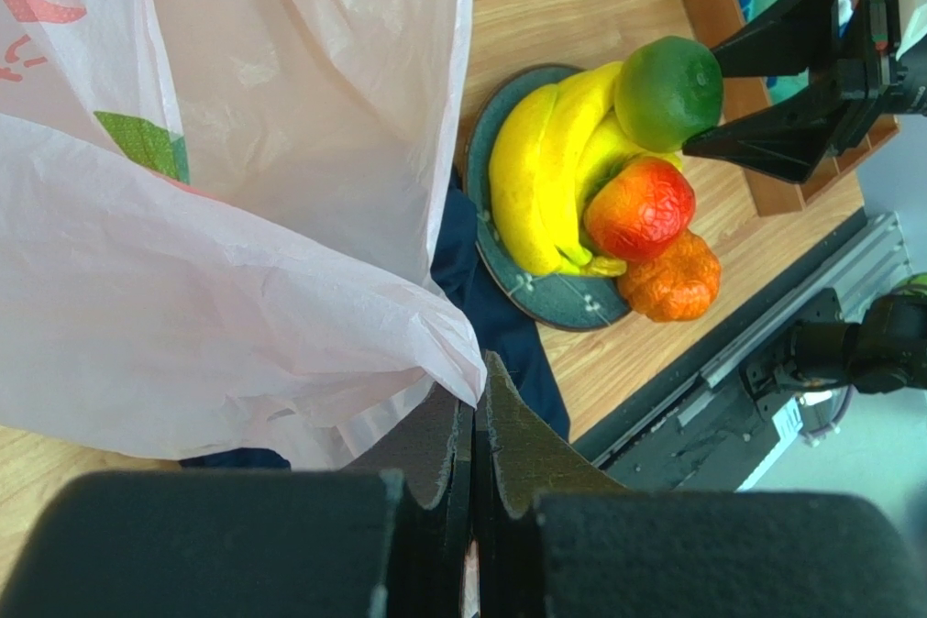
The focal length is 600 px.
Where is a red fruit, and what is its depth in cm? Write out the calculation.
Position in the image: (638, 215)
Edge pixels: (602, 251), (680, 172)
Span in pixels = sqrt((680 - 602)^2 + (251 - 172)^2) = 111 px
Physical span ≈ 7.5 cm
Distance = focal length * physical span / span in pixels = 600 * 7.5 / 111 = 40.5 cm
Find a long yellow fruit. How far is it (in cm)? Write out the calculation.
Position in the image: (590, 87)
Edge pixels: (559, 248), (587, 70)
Span in pixels = sqrt((587 - 559)^2 + (248 - 70)^2) = 180 px
Physical span ≈ 12.5 cm
Distance = focal length * physical span / span in pixels = 600 * 12.5 / 180 = 41.7 cm
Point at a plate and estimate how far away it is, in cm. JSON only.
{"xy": [573, 303], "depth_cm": 47.3}
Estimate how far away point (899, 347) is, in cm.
53.2
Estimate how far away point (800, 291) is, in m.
0.678
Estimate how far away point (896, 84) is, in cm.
30.6
